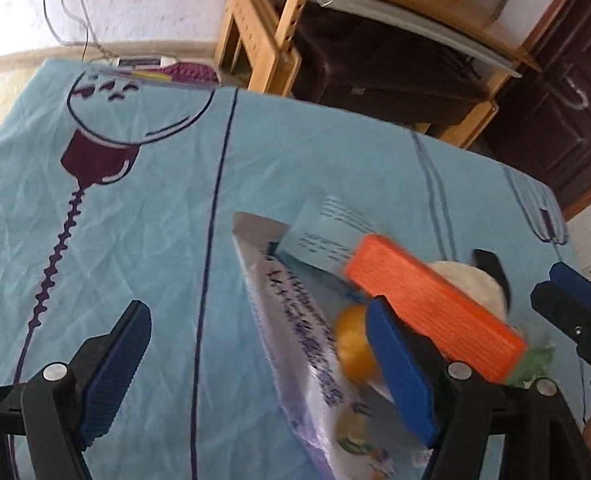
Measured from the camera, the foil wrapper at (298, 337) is 0.143 metres away.
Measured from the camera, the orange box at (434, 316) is 0.135 metres away.
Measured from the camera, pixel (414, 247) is 0.216 metres away.
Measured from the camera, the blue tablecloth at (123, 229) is 0.153 metres away.
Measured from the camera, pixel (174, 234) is 0.163 metres away.
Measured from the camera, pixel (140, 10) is 1.023 metres away.
